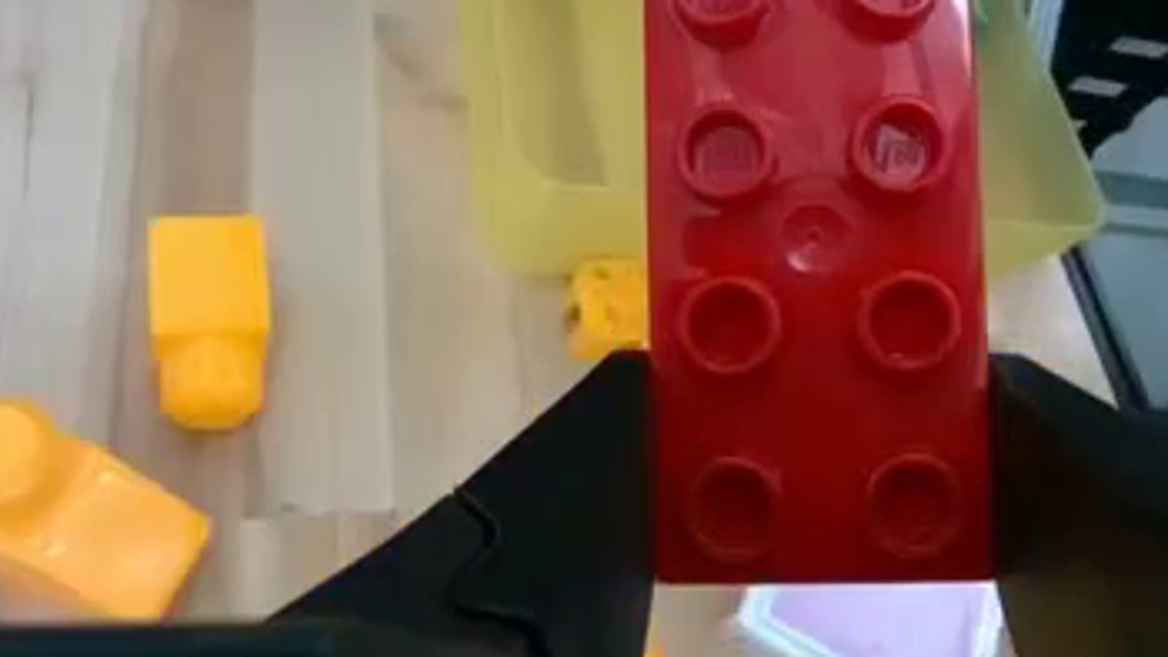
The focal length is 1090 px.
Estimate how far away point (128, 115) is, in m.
0.361
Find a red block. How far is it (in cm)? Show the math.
Location: (812, 131)
Edge pixels: (648, 249), (979, 244)
Span in the image = √((979 - 648)² + (249 - 244)²) = 331 px
Physical span ≈ 3.1 cm
Depth = focal length × physical span / span in the image = 1090 × 3.1 / 331 = 10.2 cm
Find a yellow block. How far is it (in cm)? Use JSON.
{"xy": [41, 511], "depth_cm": 25.5}
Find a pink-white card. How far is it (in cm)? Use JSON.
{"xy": [896, 641], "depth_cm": 35.7}
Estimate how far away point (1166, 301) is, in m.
1.924
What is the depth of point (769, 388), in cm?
9.9
